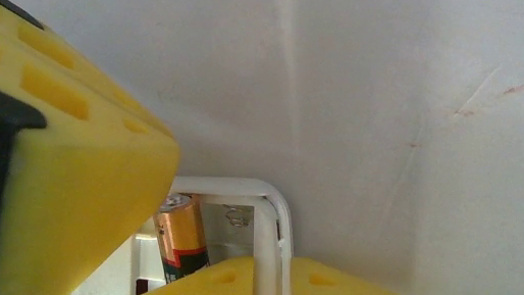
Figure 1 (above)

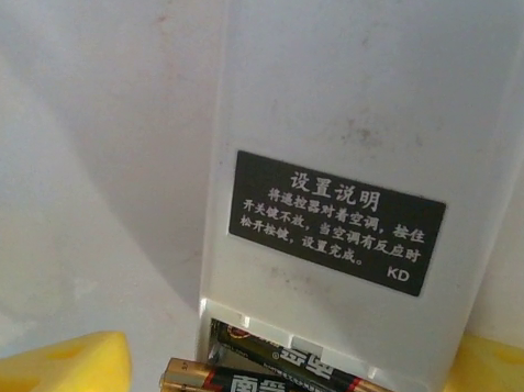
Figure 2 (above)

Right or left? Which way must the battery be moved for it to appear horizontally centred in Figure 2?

left

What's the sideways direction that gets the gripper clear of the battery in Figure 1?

right

